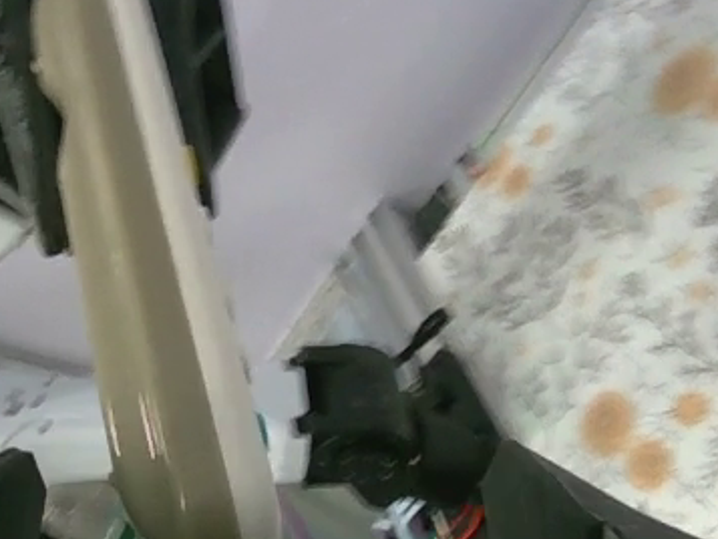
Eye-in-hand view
nearer of point (441, 527) and point (292, 304) - Point (441, 527)
nearer of point (560, 71) and point (650, 165) - Point (650, 165)
nearer of point (143, 312) and point (395, 485) - Point (143, 312)
depth to point (415, 435) - 55.0 cm
point-to-point distance point (415, 435)–point (395, 485) - 3.5 cm
